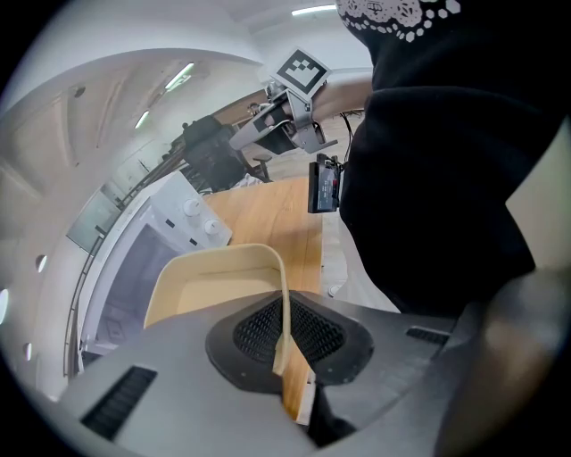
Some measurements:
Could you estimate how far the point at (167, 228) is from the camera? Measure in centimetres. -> 24.6 centimetres
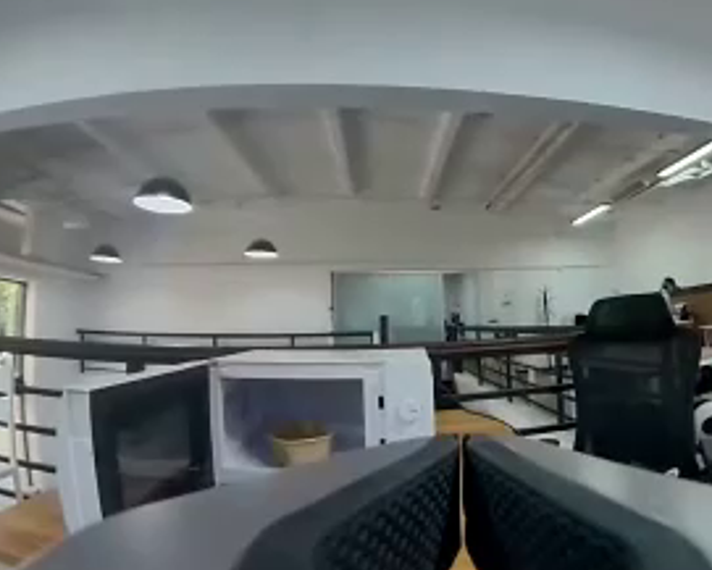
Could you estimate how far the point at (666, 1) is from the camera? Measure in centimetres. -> 162.7 centimetres
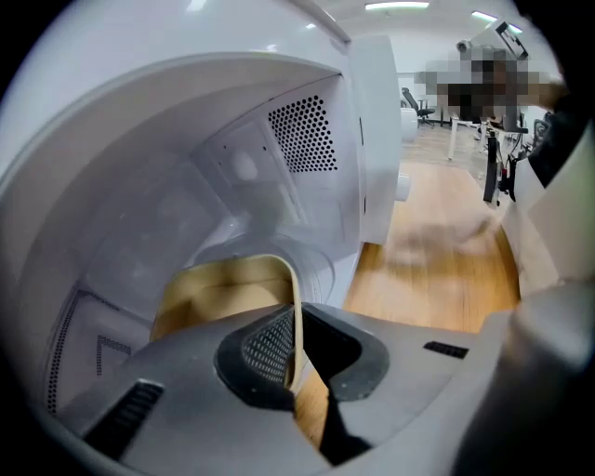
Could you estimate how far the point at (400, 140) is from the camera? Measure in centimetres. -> 9.8 centimetres
